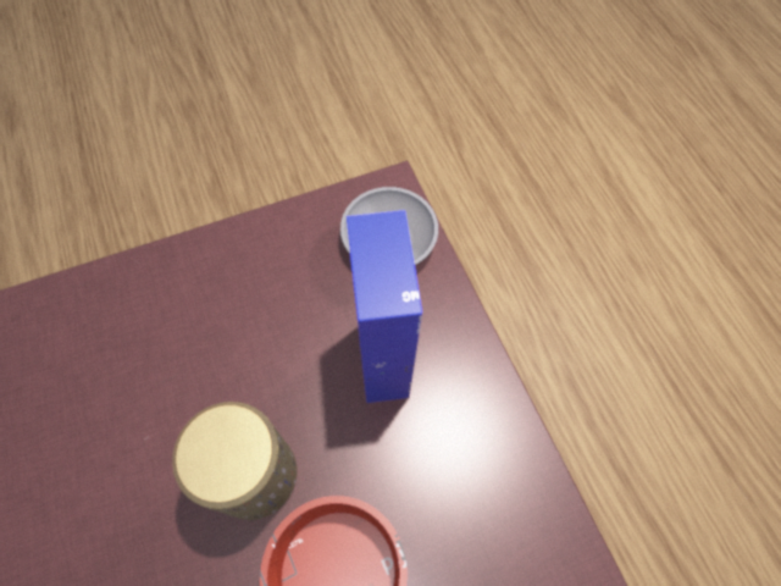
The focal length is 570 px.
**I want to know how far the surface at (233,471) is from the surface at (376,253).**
18.1 centimetres

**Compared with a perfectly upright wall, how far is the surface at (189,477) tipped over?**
89 degrees

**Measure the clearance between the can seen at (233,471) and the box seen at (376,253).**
7.8 centimetres

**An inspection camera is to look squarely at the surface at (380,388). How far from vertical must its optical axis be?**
90 degrees

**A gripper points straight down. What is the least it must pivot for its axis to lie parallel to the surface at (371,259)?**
90 degrees

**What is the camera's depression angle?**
64 degrees

